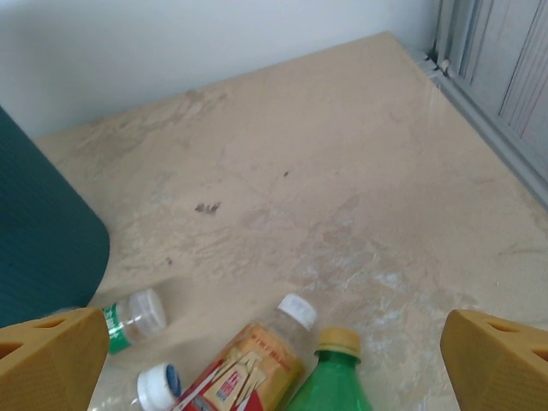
Prompt: Does nudging the white-capped bottle near [135, 317] on its left side, as the camera sees it, move it farther or closer, relative to the yellow cap near [341, 340]?
A) closer B) farther
Response: A

Prompt: Which sideways nudge to the yellow cap near [341, 340] is the risky one with the white-capped bottle near [135, 317] nearby, left or right from the camera's view?
A) right B) left
Response: B

